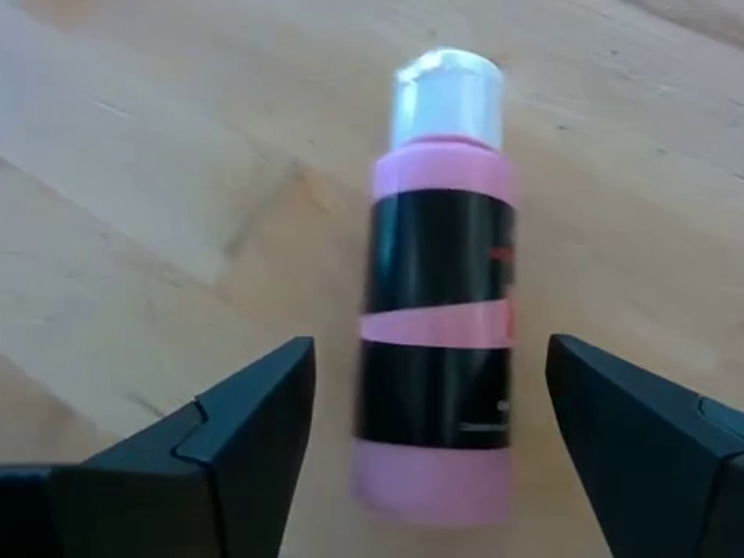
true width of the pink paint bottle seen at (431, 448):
3.0 cm
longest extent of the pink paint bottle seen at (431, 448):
9.9 cm
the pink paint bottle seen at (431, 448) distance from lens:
9.1 cm
